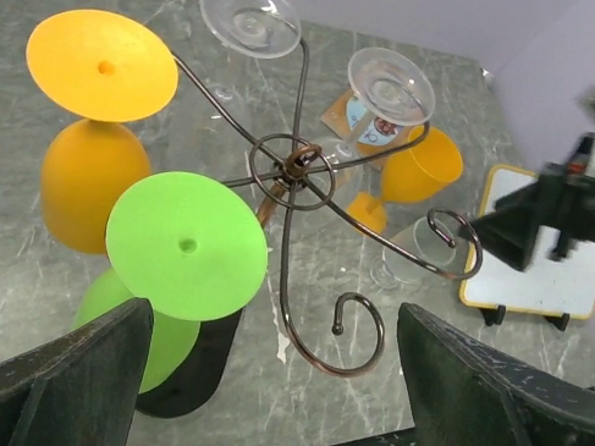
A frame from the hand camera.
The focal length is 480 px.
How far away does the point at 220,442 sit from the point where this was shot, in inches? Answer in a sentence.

The distance between the lens and the point at 220,442 is 19.8 in.

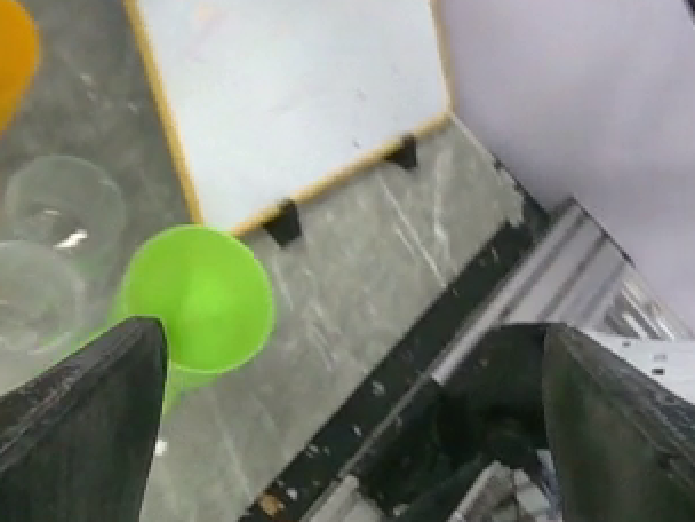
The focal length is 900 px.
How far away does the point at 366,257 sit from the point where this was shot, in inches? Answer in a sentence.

The distance between the lens and the point at 366,257 is 29.5 in.

